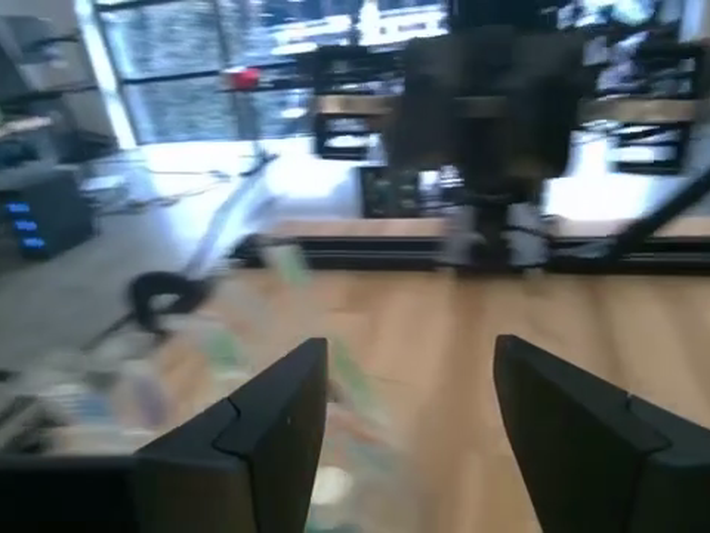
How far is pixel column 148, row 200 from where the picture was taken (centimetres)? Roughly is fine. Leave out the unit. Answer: 413
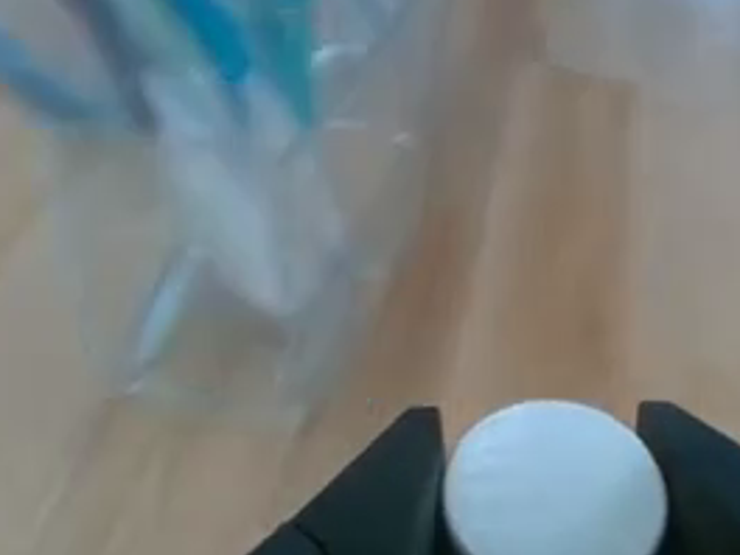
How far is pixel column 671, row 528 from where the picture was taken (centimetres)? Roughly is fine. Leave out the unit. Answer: 8
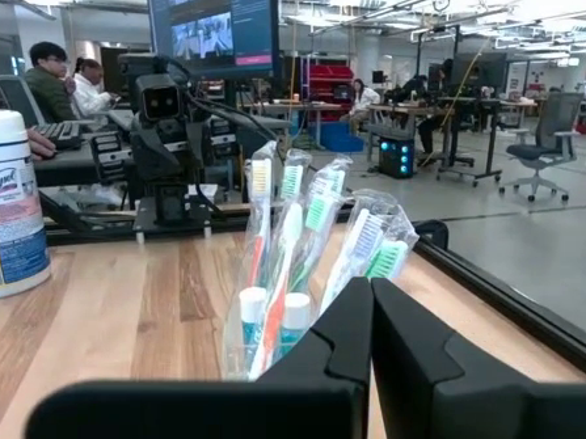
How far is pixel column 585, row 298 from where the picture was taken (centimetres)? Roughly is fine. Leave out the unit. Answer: 236
